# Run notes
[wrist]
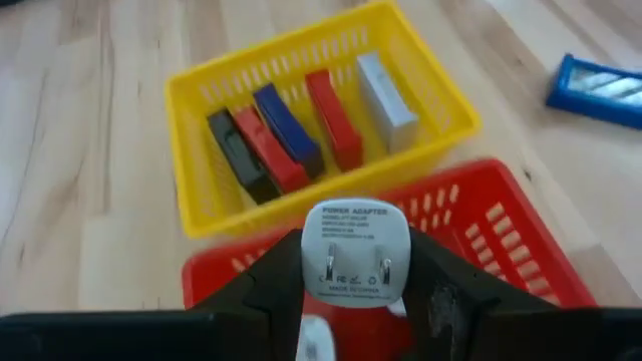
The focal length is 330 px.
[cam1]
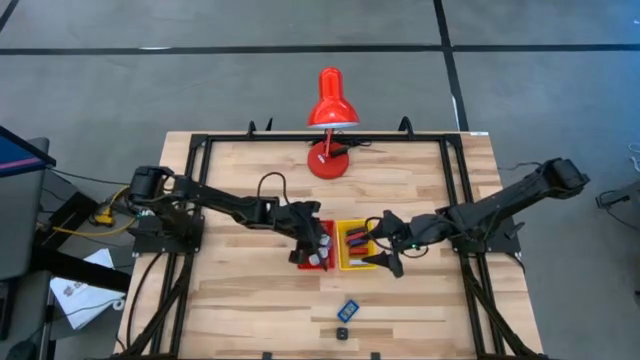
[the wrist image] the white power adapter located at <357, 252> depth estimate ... 8.8 centimeters
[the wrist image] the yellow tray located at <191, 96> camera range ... 20.9 centimeters
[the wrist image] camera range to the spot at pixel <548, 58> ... 23.6 centimeters
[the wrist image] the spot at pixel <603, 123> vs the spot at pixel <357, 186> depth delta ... 5.0 centimeters
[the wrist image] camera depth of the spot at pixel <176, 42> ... 30.8 centimeters
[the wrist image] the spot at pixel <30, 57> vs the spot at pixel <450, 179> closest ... The spot at pixel <450, 179>
